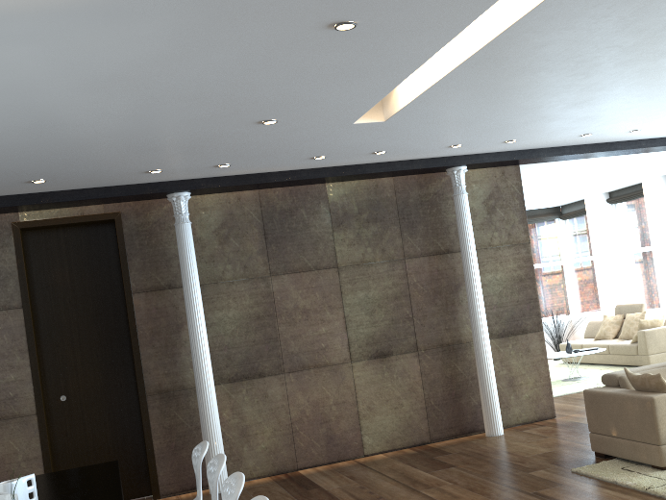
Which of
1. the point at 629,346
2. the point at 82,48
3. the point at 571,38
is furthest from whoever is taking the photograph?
the point at 629,346

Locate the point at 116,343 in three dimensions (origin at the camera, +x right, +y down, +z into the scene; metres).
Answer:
(-2.13, 0.93, 8.54)

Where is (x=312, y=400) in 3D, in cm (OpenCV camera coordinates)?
(-21, 155, 874)

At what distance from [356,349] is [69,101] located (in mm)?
4663

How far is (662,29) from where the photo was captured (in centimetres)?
511

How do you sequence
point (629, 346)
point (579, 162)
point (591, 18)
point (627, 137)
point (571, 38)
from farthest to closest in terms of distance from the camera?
point (629, 346) > point (579, 162) > point (627, 137) > point (571, 38) > point (591, 18)

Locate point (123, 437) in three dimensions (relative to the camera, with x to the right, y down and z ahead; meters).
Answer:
(-2.06, 1.85, 8.46)

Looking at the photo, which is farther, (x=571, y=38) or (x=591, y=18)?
(x=571, y=38)

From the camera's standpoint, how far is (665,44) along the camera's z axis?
216 inches

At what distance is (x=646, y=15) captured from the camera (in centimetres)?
479

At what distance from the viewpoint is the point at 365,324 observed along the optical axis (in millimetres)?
8975

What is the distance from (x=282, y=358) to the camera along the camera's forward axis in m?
8.71

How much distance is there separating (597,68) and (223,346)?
179 inches

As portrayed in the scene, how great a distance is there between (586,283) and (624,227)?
1.79 metres

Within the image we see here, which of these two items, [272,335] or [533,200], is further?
[533,200]

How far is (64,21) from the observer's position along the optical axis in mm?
3791

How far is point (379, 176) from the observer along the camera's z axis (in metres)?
9.00

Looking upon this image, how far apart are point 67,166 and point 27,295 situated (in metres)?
1.83

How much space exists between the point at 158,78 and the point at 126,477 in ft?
16.2

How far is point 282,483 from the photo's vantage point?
815 centimetres

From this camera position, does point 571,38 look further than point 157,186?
No

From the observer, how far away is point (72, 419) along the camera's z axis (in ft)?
27.4

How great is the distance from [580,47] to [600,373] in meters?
8.38
